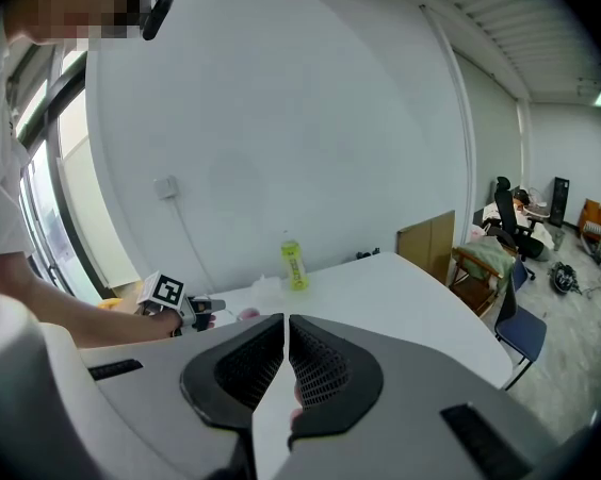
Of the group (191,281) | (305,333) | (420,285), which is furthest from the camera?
(191,281)

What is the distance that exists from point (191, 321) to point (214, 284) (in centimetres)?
51.0

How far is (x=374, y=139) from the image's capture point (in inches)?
26.51

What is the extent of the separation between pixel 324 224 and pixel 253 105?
1.960 feet

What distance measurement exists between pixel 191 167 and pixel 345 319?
30.30 inches

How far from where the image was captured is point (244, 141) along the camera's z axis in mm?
551

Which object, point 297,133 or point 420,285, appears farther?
point 297,133

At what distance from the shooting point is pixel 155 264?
609mm

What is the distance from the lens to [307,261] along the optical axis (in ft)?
2.623

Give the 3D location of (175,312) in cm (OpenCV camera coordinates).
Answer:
(-23.6, 14.1, 24.2)

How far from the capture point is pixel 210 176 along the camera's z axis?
1.848 feet

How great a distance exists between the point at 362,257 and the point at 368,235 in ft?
0.399

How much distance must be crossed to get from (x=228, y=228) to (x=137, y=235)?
460 millimetres

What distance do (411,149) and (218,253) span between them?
1.148 m

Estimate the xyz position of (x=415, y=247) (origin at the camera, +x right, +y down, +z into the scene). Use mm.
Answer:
(741, 51, 937)

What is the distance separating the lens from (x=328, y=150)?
64.3 cm

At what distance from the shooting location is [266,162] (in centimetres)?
60.1

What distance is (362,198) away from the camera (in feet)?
2.486

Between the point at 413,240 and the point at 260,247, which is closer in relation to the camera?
the point at 260,247

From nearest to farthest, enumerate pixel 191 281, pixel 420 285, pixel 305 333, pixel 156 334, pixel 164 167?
pixel 305 333 < pixel 156 334 < pixel 420 285 < pixel 164 167 < pixel 191 281

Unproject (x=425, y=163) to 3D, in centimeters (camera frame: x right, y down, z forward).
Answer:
(76.0, -45.1, 78.8)

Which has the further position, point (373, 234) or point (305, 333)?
point (373, 234)

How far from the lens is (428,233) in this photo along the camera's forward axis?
0.936m
